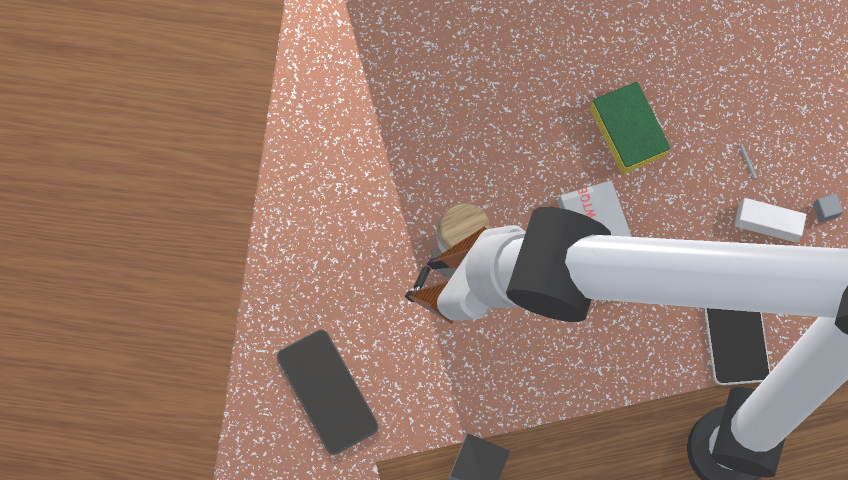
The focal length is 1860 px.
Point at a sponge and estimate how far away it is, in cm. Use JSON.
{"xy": [629, 127], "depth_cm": 242.4}
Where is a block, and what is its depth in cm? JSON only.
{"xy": [770, 220], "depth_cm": 240.4}
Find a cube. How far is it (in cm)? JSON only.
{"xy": [828, 207], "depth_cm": 242.2}
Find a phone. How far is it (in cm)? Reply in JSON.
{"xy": [327, 392], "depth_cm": 233.5}
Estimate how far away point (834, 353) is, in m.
1.71
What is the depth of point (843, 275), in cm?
156.7
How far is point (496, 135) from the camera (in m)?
2.45
